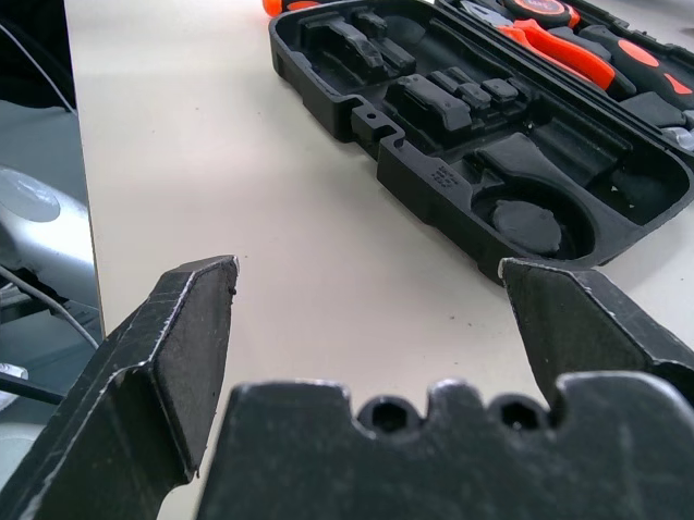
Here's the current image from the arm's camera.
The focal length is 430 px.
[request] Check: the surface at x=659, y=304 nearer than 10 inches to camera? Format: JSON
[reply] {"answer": true}
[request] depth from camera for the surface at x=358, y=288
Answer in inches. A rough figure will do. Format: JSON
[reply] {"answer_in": 7}
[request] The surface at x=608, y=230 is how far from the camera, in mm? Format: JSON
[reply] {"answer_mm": 191}
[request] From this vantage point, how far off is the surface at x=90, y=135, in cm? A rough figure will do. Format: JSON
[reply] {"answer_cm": 22}
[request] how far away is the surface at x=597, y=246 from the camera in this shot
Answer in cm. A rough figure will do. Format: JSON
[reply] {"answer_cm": 18}
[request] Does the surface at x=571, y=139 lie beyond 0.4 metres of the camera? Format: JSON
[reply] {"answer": false}
